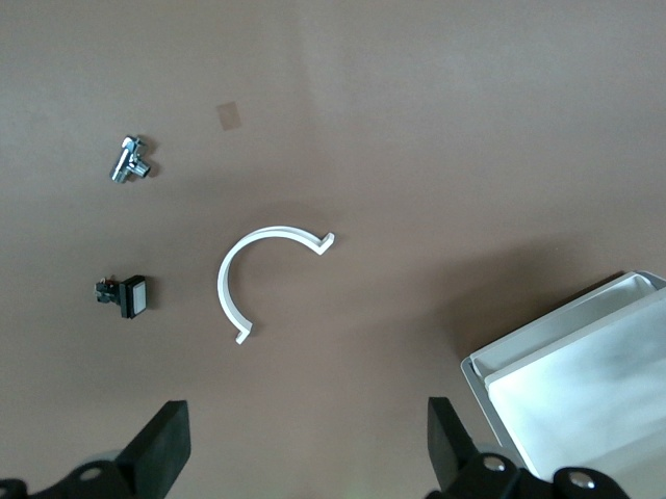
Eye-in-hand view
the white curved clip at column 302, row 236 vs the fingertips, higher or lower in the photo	Higher
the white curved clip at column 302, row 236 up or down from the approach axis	Up
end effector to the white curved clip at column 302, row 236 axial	34.9 cm
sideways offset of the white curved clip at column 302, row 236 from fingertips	Left 3.3 cm
